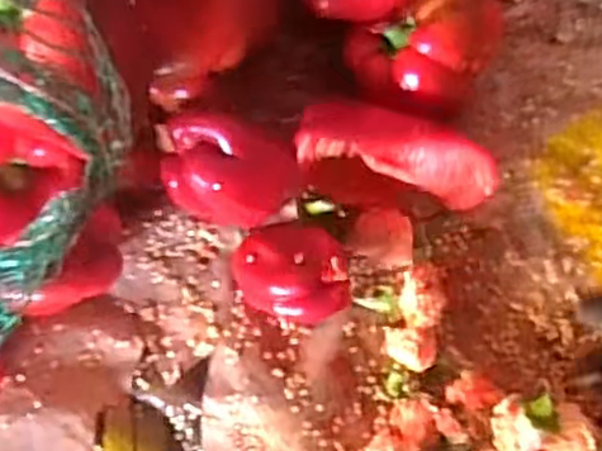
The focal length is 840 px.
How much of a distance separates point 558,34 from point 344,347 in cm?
27.5

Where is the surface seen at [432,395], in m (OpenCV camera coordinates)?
(0.088, 0.115, 0.557)

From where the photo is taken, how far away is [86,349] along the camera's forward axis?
0.56 meters

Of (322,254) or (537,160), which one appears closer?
(322,254)

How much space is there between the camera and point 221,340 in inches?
22.18

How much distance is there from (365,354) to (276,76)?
0.21 meters

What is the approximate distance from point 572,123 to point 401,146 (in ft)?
0.46

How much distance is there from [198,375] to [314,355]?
0.08 m

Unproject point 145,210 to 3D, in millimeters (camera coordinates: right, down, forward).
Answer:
(-110, -10, 590)

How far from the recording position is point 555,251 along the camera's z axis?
1.920ft

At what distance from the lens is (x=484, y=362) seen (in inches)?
22.72

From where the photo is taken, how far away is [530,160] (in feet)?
1.96

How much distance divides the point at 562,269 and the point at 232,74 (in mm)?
269

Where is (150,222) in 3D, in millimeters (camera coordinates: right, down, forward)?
(-106, -2, 588)

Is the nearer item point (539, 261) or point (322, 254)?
point (322, 254)

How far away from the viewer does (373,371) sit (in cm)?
56.7

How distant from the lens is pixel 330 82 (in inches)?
23.79

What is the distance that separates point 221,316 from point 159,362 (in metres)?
0.05

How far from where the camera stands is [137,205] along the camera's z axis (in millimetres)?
589

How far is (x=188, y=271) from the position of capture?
578 millimetres
